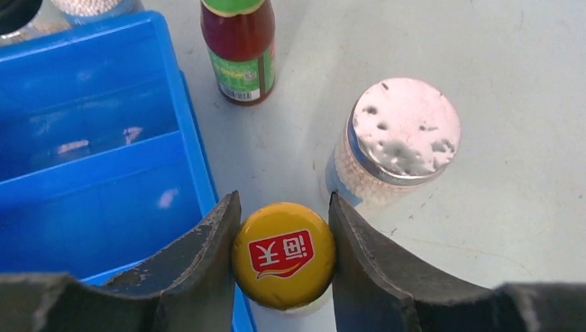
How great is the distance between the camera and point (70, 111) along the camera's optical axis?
0.341m

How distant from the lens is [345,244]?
0.338 ft

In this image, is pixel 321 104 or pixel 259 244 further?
pixel 321 104

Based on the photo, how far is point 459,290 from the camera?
0.066m

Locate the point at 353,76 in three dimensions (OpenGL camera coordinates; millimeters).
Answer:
(58, 86, -373)

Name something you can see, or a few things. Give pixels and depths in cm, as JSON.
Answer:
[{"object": "blue tray", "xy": [39, 174], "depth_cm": 27.2}, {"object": "yellow-capped red bottle", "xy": [283, 255], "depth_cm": 11.8}, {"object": "silver-lidded jar", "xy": [404, 129], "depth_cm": 19.9}]

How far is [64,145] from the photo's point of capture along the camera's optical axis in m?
0.336

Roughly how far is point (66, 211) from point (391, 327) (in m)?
0.331

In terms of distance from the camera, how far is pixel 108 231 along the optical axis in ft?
1.045

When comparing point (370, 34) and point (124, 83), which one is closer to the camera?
point (124, 83)

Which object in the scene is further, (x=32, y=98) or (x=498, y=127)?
(x=498, y=127)

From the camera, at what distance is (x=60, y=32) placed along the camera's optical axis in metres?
0.277

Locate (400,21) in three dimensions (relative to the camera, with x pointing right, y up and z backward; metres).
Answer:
(0.109, 0.147, -0.392)

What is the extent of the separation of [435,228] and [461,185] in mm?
47

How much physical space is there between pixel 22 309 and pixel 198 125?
0.329m

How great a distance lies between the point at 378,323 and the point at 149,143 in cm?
25.4

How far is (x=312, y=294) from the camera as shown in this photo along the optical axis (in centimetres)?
11.7

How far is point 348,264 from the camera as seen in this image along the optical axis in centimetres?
9.9
